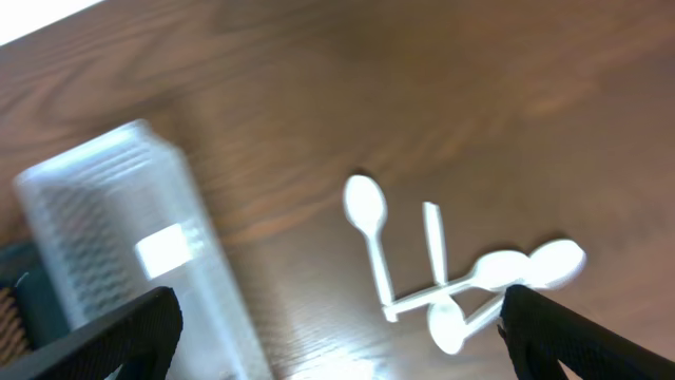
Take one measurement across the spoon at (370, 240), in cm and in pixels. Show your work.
Real size ≈ 14.8 cm
Opposite edges: (360, 175), (381, 303)
Apparent size = √((381 - 360)² + (303 - 175)²) = 130 px
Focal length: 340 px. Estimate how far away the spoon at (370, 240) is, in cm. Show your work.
Depth = focal length · real size / apparent size = 340 · 14.8 / 130 = 38.7 cm
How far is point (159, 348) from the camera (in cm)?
8.6
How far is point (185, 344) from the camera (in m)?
0.39
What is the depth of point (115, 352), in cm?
6.9
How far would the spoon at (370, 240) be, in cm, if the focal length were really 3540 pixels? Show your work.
Depth = focal length · real size / apparent size = 3540 · 14.8 / 130 = 403.0 cm
